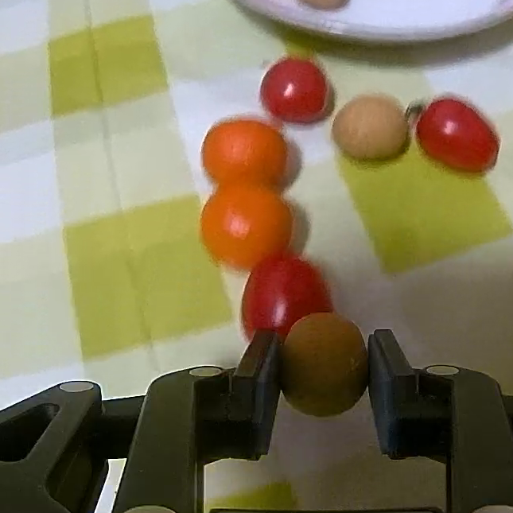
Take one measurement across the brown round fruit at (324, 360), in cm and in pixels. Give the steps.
True size: about 2.6 cm
Endpoints: (324, 312), (324, 417)
Size in pixels = 417 - 312 = 105 px
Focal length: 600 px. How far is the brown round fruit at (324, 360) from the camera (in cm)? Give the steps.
Distance = focal length * true size / size in pixels = 600 * 2.6 / 105 = 14.9 cm
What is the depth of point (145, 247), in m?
0.215
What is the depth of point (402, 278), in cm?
21.6
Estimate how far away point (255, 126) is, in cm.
21.5
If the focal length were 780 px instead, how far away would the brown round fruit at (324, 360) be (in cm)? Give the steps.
Distance = focal length * true size / size in pixels = 780 * 2.6 / 105 = 19.3 cm
